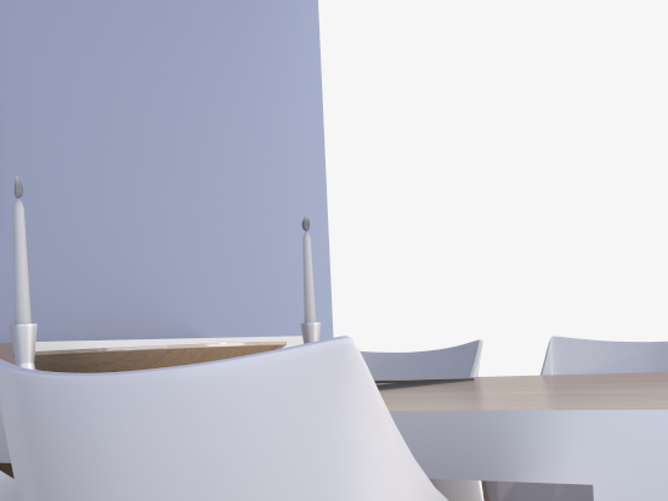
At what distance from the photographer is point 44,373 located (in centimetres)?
94

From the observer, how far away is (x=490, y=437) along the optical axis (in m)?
1.02

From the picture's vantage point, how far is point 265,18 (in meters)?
4.56

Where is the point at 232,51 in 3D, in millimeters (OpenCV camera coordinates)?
(-406, -787, 4345)

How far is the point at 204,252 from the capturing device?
161 inches

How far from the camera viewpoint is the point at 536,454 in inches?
39.2

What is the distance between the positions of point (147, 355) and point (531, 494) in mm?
880

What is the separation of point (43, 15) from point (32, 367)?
2.21 m

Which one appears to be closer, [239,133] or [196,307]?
[196,307]

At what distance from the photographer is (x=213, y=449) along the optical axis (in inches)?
33.6

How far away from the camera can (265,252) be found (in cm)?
441

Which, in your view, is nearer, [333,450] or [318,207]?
[333,450]

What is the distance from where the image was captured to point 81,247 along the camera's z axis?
3549mm

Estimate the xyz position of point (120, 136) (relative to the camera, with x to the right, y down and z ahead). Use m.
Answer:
(-0.74, -0.40, 3.76)

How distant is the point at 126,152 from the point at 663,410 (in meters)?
3.05

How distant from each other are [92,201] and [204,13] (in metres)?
1.01

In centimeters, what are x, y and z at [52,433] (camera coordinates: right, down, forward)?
(-25, 16, 94)

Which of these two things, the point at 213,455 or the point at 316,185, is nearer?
the point at 213,455

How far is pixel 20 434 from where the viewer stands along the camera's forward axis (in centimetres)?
100

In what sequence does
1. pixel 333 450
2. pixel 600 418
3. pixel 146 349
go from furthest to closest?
1. pixel 146 349
2. pixel 600 418
3. pixel 333 450

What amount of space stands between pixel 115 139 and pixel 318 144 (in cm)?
128

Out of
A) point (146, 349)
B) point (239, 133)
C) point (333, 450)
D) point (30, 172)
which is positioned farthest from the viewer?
point (239, 133)

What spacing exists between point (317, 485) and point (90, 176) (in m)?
2.92
